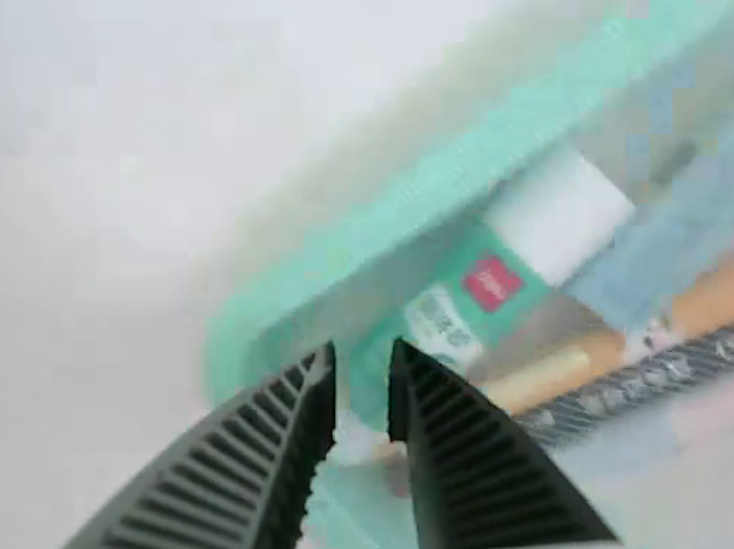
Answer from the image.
Input: Quick check: width of the white cap seen at 556,216? No need to be exact.
Output: 2 centimetres
